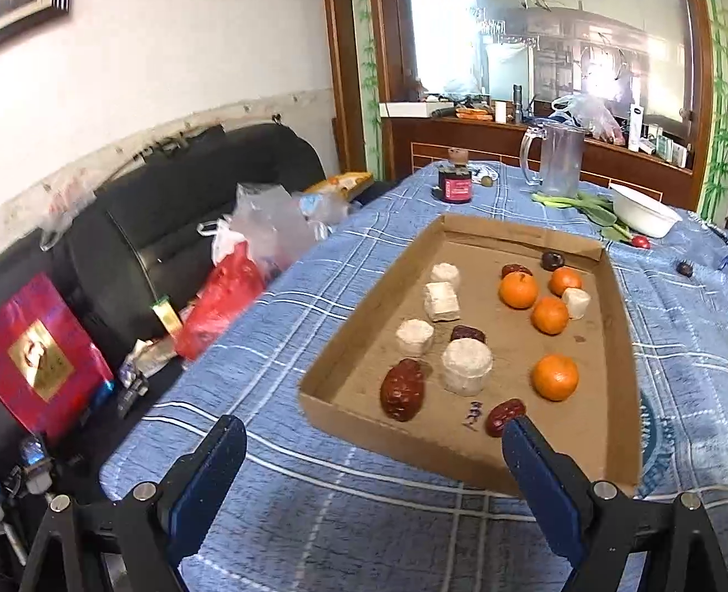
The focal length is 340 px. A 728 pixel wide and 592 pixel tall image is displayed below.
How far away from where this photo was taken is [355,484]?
17.0 centimetres

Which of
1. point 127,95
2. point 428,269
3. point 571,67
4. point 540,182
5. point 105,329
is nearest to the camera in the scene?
point 428,269

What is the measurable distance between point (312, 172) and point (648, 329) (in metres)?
1.339

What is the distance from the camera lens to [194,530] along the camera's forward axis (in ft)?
0.196

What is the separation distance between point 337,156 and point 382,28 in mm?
749

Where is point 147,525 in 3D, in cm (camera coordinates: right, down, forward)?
(-4.8, 4.8, 5.0)

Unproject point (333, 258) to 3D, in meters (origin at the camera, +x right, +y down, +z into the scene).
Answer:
(-0.035, -0.043, 0.384)

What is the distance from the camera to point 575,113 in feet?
2.952

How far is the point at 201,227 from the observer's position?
96.9 cm

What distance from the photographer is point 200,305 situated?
681mm

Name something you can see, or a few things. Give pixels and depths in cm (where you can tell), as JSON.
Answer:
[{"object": "shallow cardboard tray", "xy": [622, 370], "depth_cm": 19.0}, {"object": "smaller date", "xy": [505, 416]}]

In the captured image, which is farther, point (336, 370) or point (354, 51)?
point (354, 51)

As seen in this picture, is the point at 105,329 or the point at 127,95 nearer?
the point at 105,329

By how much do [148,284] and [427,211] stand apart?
81.0cm

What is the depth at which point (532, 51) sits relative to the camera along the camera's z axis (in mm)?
2617

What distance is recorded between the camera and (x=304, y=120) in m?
1.522

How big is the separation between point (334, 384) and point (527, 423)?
0.156 m

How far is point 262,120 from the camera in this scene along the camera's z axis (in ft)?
4.068
